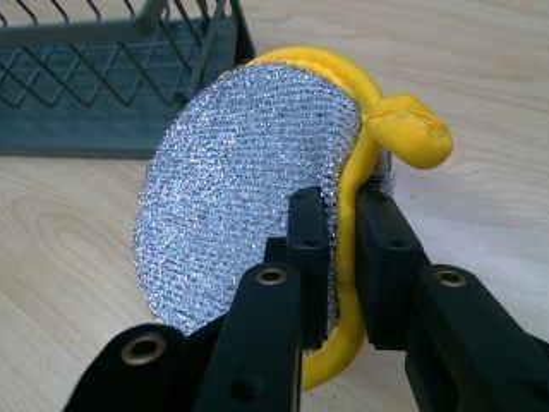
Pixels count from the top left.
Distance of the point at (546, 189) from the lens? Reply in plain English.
That's 18.2 centimeters.
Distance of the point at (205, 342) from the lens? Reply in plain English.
That's 6.7 centimeters.
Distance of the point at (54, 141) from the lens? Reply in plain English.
That's 26.9 centimeters.
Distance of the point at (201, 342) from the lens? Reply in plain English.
That's 6.6 centimeters.
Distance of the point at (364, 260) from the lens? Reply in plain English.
That's 8.7 centimeters.
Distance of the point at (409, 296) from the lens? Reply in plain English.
That's 7.6 centimeters.
